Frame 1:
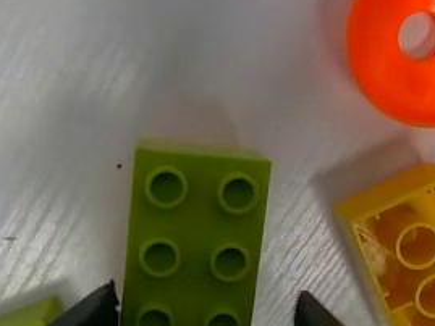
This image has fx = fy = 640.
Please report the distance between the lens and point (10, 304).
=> 18.4cm
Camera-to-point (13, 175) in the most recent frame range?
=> 17.9cm
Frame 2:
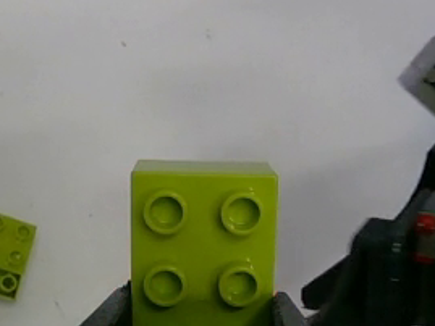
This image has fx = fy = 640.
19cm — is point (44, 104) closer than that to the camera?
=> no
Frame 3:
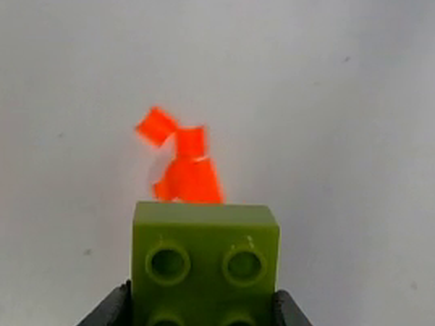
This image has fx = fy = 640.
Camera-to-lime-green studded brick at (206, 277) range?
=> 13.7cm
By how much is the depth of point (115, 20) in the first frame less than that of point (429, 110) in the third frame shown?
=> 20.0cm
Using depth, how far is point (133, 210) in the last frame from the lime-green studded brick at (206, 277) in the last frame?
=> 20.4cm
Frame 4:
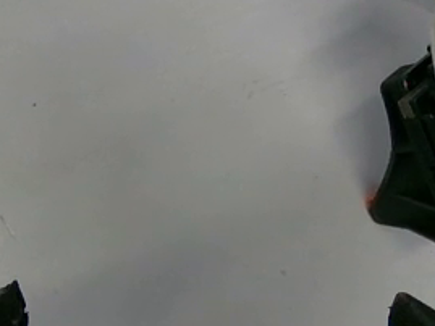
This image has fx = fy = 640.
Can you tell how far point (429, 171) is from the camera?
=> 31.8cm
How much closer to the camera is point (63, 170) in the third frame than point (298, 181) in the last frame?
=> 5.8cm
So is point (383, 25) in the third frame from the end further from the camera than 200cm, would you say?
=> no
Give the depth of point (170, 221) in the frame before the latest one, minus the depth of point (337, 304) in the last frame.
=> -25.1cm
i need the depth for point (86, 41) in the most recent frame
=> 36.7cm
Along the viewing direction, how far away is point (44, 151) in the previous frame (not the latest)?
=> 33.8cm
